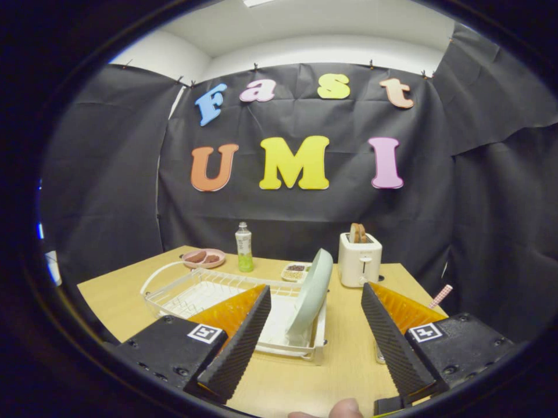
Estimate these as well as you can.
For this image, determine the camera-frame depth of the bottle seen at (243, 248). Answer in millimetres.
about 678 millimetres
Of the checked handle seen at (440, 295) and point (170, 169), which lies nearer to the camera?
the checked handle seen at (440, 295)
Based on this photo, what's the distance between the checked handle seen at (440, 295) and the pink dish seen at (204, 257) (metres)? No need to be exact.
about 0.85 metres
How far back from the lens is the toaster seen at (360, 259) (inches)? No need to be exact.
about 20 inches
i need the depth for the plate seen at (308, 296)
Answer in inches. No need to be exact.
about 9 inches
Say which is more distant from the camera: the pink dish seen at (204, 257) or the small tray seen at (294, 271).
the pink dish
